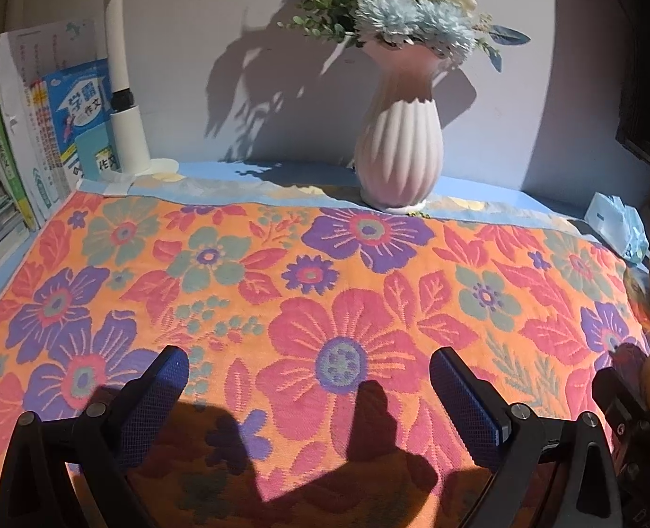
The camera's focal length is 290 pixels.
In this image, is the vase at pixel [398, 157] over 100 mm away from the camera? Answer yes or no.
Yes.
Please tell me the depth of the spot at pixel [516, 264] as seen from the camera. Answer in mm. Number only.
230
Checking: how far is the spot at pixel [488, 92] from my camera right now? Answer in mm. Number only.
306
please estimate depth for the spot at pixel [132, 63]
Answer in mm. Number only.
293
130 mm: is the spot at pixel [330, 315] farther than that from the camera? Answer yes or no.
Yes.
Which object has the greater depth, the spot at pixel [510, 262] or the spot at pixel [389, 21]?
spot at pixel [510, 262]
For this image, is the spot at pixel [69, 333] less than 90 mm away from the camera? Answer yes or no.
No.
